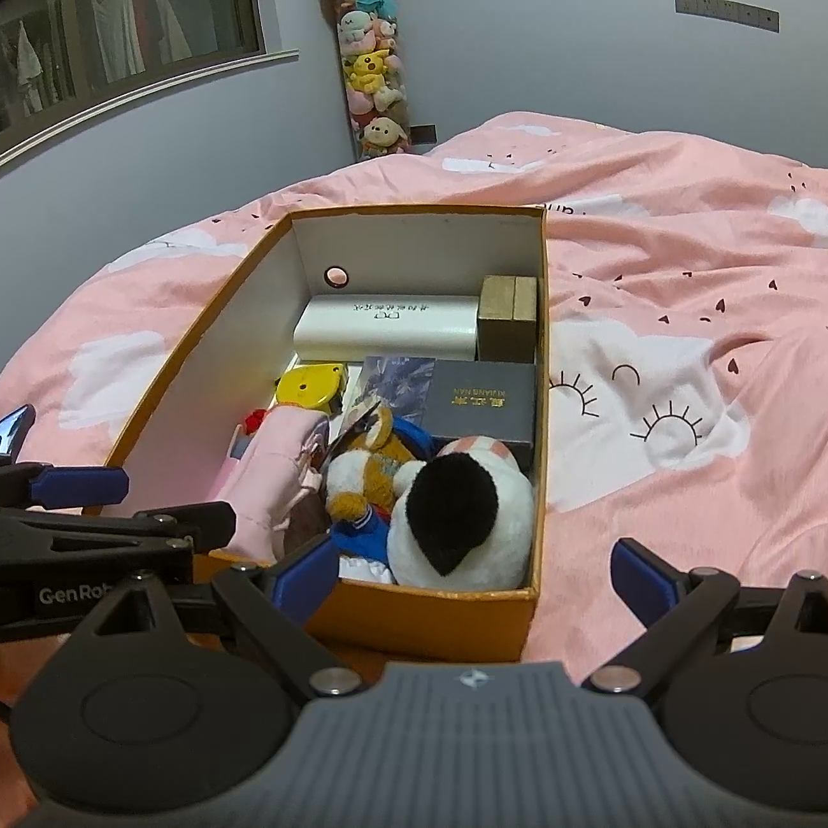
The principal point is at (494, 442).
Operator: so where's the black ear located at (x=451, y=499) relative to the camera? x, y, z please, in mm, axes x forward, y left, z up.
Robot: 192, 11, -27
